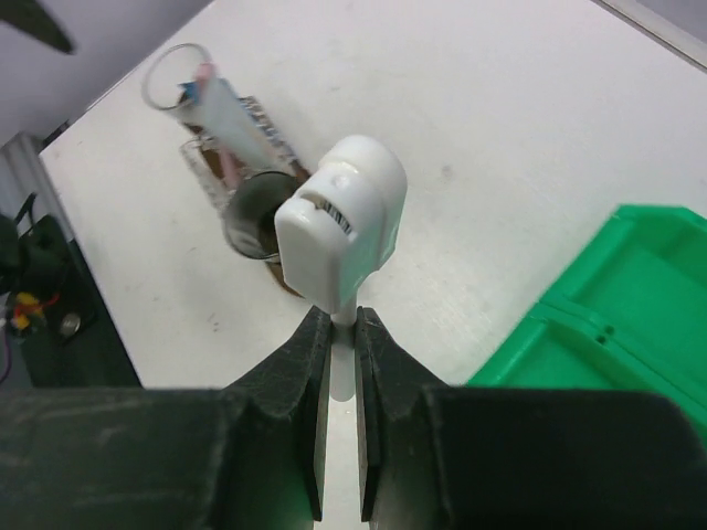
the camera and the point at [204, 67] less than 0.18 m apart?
nope
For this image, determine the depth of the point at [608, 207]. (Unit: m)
0.432
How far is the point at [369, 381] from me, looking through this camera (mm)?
88
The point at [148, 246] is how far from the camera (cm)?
58.1
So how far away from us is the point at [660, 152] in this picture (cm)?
43.2
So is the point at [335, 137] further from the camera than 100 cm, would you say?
nope
